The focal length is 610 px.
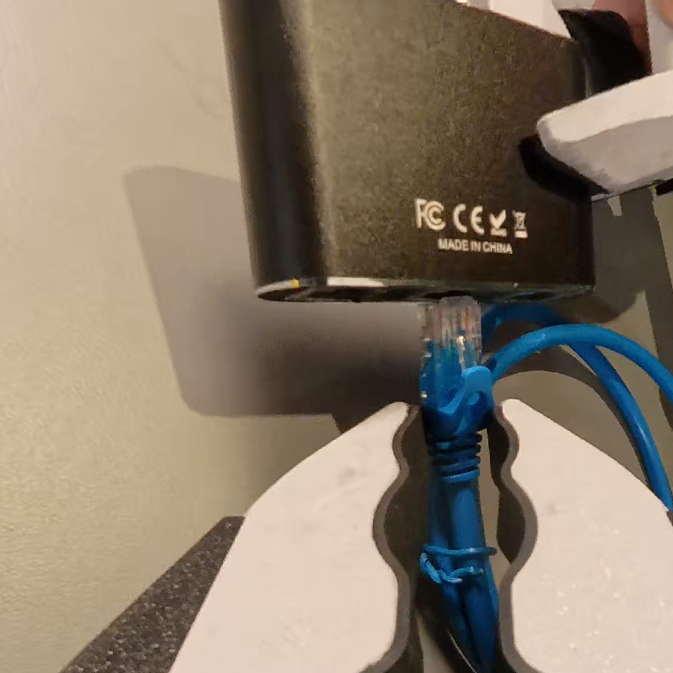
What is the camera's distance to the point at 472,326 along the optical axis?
126mm

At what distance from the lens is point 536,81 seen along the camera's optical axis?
0.130m

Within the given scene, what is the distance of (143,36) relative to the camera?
163 millimetres

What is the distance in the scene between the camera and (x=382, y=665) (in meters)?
0.064

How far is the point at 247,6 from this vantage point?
0.112 metres

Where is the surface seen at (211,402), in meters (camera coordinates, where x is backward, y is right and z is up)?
(-0.136, -0.024, -0.016)

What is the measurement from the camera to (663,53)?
126mm

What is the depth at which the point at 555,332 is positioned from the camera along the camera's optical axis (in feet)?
0.554

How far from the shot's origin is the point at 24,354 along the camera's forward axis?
0.123m

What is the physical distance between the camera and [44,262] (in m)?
0.131
